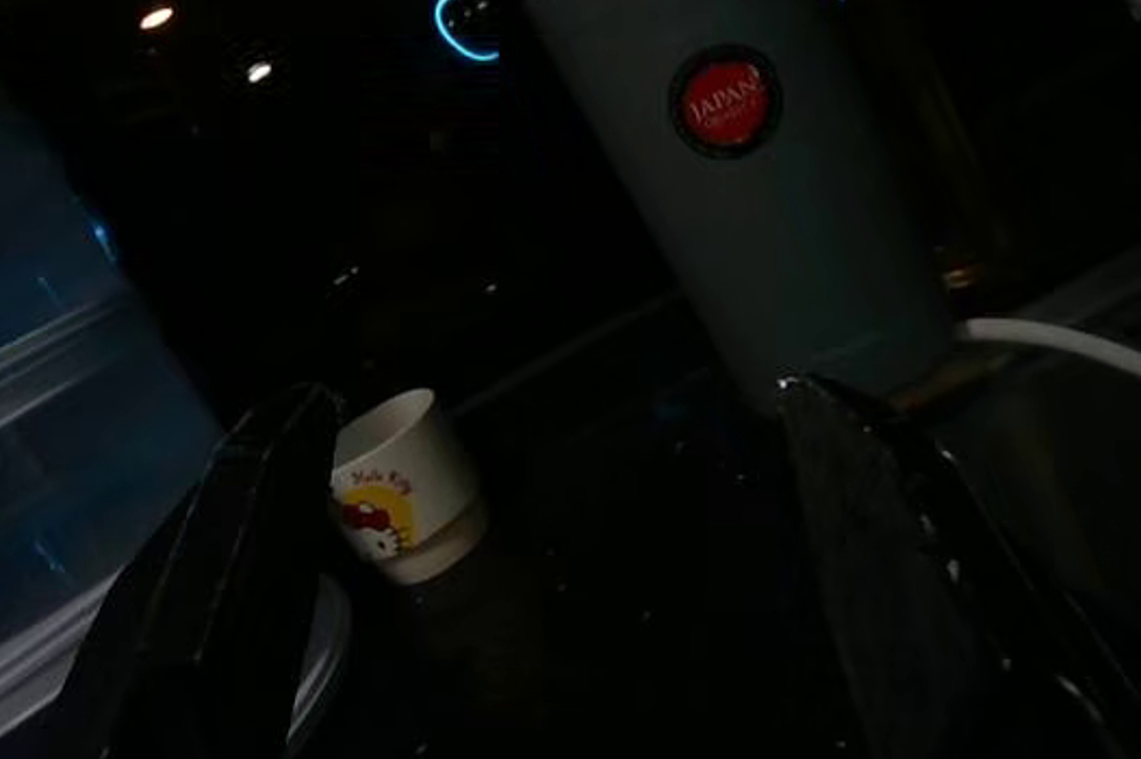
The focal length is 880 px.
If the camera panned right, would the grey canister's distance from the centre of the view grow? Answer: no
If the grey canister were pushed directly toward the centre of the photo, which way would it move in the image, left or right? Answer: left
